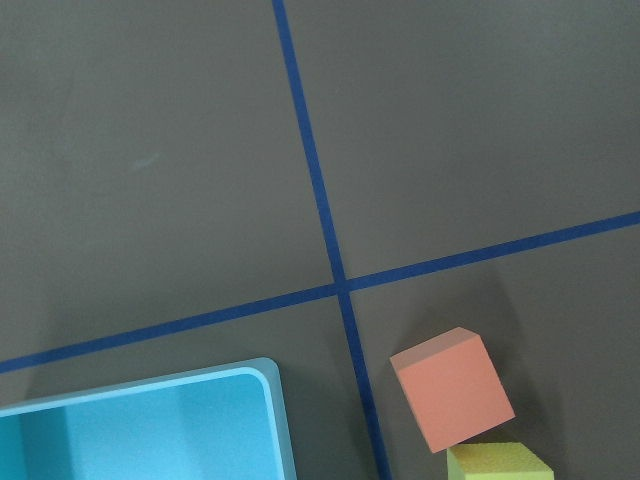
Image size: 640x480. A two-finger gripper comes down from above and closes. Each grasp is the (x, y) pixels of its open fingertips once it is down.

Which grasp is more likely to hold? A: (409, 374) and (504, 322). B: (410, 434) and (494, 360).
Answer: B

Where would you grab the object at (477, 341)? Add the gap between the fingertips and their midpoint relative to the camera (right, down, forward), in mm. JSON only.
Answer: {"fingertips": [[394, 407], [498, 362]], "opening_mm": 88, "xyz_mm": [98, 111, 361]}

